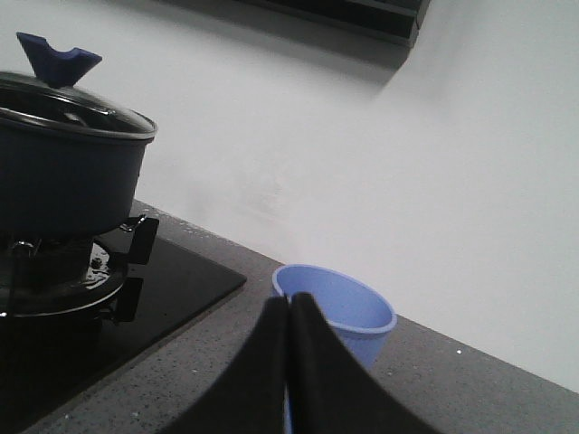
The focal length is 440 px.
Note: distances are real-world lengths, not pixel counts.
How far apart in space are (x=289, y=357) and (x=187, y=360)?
0.939 ft

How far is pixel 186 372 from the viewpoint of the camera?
335mm

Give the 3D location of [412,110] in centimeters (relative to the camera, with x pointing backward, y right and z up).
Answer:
(-51.6, 14.5, 11.1)

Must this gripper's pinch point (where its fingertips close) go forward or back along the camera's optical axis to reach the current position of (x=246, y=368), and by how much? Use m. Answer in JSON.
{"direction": "back", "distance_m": 0.039}

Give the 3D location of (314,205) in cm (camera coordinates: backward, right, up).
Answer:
(-57.0, 3.5, 0.1)

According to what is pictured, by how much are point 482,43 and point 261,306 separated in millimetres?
366

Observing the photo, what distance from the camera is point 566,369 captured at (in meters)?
0.500

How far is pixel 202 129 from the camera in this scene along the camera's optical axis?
0.611 meters

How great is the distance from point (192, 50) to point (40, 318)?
40.4cm

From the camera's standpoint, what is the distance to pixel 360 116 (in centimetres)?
53.6

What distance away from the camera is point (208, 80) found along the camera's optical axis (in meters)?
0.599

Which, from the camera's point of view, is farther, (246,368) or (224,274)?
(224,274)

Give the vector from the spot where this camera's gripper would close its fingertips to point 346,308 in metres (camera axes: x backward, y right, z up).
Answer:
(-0.195, 0.039, -0.039)

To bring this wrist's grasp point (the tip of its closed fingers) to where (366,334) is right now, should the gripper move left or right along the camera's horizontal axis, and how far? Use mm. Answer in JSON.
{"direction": "right", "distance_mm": 45}

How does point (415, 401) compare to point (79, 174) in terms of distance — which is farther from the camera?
point (415, 401)

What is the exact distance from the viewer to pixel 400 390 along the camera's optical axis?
40.8 cm

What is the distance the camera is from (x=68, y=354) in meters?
0.308

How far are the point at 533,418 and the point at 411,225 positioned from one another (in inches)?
8.90

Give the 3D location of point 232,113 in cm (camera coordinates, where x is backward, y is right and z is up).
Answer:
(-59.3, -7.3, 12.4)

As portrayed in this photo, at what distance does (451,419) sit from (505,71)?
1.152 feet

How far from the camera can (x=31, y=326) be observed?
0.322m

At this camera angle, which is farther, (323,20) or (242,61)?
(242,61)

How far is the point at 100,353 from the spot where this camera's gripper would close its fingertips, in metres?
0.254

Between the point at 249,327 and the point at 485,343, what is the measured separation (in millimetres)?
290

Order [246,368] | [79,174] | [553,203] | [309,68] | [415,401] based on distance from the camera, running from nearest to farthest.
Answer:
[246,368], [79,174], [415,401], [553,203], [309,68]

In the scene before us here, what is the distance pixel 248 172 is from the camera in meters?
0.596

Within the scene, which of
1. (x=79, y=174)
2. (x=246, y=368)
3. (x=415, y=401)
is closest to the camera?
(x=246, y=368)
